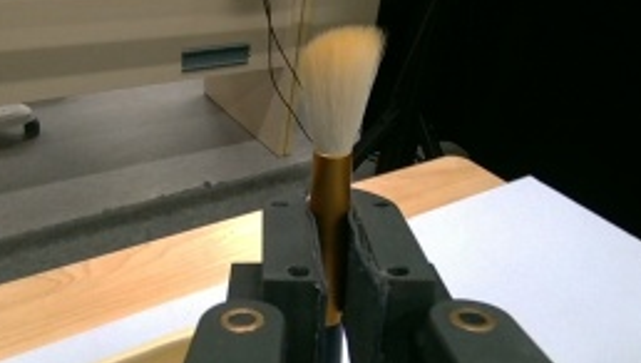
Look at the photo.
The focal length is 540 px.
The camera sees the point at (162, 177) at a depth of 1.60m.
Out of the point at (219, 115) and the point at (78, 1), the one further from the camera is the point at (219, 115).
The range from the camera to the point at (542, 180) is 1.41m.
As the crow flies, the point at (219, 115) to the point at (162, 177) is 0.47m.
